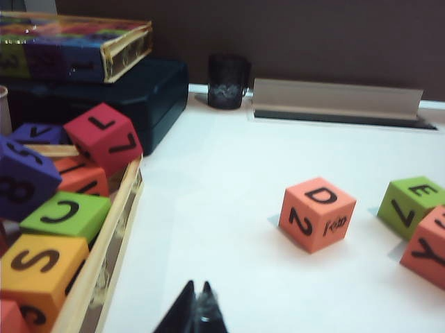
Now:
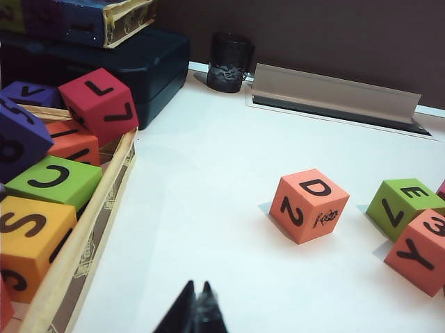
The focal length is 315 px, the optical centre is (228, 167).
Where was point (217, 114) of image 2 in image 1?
[220, 133]
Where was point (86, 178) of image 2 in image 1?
[96, 209]
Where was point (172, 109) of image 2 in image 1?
[175, 133]
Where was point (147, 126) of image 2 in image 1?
[153, 151]
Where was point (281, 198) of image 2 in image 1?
[289, 209]
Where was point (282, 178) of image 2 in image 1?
[287, 190]
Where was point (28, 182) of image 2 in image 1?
[41, 219]
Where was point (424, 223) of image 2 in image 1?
[435, 220]
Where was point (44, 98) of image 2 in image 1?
[51, 137]
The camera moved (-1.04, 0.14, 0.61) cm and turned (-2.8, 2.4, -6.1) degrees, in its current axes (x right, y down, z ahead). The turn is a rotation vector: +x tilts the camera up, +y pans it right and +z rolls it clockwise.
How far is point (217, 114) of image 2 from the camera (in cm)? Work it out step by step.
Same point in image 1: (220, 133)
Lens distortion: small
Without the rotation = (220, 133) rotated by (2.8, -2.4, 6.1) degrees = (211, 116)
Parallax in x = 211 - 217 = -6 px, too small to triangulate
Depth by eye ≈ 55.1 cm
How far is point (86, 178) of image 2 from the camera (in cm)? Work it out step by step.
Same point in image 1: (96, 209)
Lens distortion: small
Without the rotation = (96, 209) rotated by (2.8, -2.4, 6.1) degrees = (78, 179)
Parallax in x = 78 - 86 = -8 px, too small to triangulate
Depth by eye ≈ 26.1 cm
